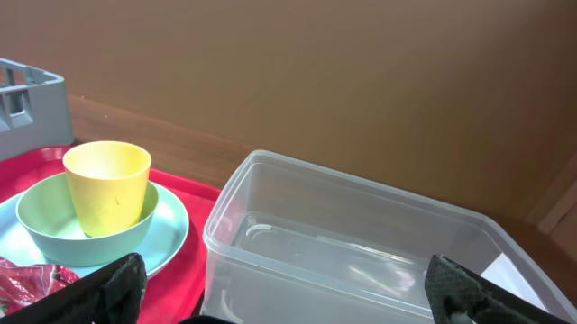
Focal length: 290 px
Going by the hand-eye camera, the hand must shift toward the red printed snack wrapper down.
Measured against the claw, the plate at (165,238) lies left.
I need to move sideways to line up with the red printed snack wrapper, and the move is 0.189 m to the left.
The side of the gripper that the yellow cup is on is the left.
